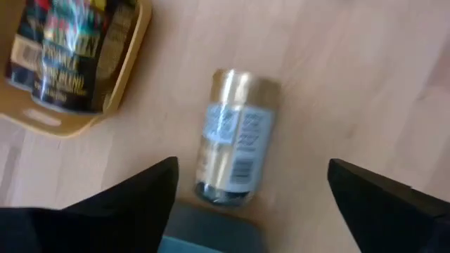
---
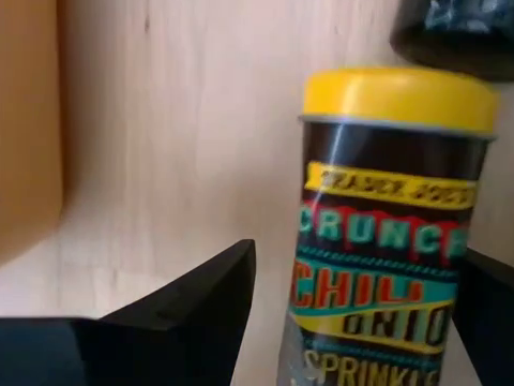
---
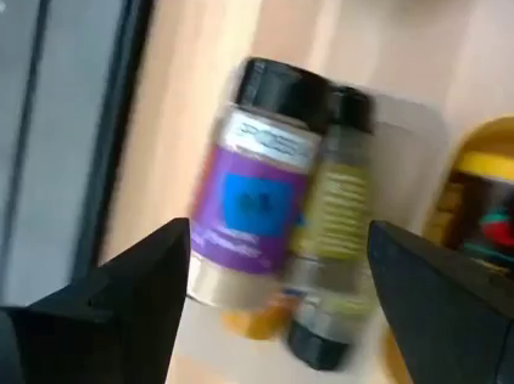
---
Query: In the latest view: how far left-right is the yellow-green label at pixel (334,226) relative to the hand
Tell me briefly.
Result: 38 millimetres to the right, roughly.
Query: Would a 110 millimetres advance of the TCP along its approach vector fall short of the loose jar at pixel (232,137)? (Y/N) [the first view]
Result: N
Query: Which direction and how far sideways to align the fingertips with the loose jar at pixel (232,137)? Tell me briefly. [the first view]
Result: Just about 6 millimetres to the left.
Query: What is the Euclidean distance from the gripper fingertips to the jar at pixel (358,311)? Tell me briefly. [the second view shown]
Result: About 33 millimetres from the jar at pixel (358,311).
